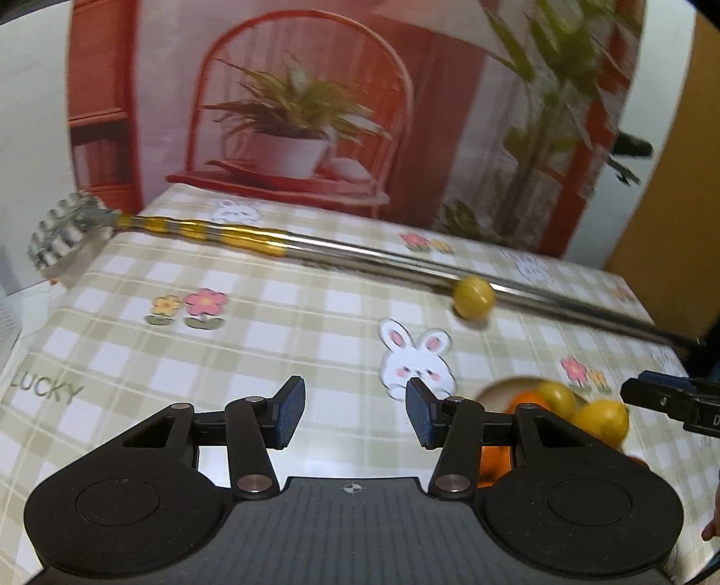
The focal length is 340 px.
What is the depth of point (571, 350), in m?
0.36
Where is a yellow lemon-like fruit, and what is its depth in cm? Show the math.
Position in the image: (473, 295)
Opposite edges: (461, 317), (485, 280)
Size in the image = √((485 − 461)² + (317 − 280)²) = 44 px
True size ≈ 4.8 cm
Depth = focal length × true size ÷ size in the image = 340 × 4.8 ÷ 44 = 37.1 cm
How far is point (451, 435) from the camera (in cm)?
8.4
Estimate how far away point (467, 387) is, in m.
0.29
